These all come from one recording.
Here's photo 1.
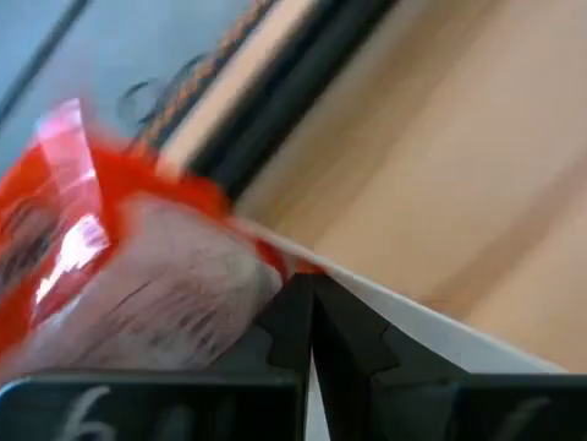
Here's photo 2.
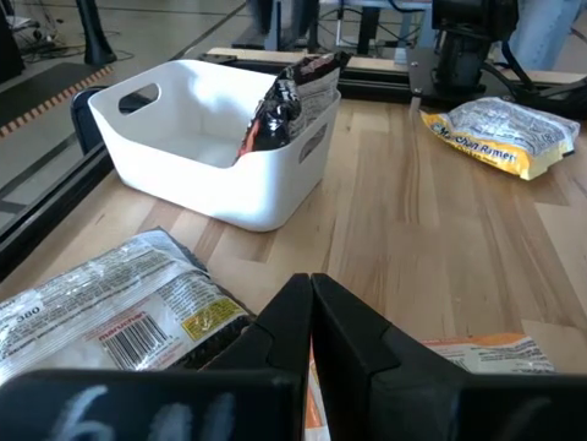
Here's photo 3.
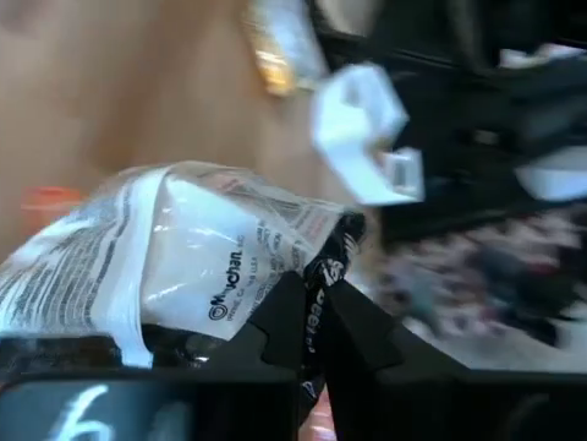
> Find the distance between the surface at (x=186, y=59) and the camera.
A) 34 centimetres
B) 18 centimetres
A)
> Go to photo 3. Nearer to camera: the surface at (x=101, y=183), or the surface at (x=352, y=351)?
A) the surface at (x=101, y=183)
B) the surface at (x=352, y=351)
B)
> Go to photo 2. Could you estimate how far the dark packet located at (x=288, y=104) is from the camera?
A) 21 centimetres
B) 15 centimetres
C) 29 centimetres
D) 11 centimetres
C)
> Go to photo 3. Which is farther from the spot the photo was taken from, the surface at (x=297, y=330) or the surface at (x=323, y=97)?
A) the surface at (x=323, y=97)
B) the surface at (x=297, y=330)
A)
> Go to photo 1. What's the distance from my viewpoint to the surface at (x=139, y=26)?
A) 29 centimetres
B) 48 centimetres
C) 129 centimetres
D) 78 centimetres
C)
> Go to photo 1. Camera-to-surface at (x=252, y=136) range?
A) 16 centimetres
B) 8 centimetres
A)
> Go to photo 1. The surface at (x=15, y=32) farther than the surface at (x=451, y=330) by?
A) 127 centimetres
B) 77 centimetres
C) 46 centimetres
A)
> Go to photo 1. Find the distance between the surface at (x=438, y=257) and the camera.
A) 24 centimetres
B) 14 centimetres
B)
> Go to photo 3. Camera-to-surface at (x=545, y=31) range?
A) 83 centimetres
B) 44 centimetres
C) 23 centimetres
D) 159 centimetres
C)
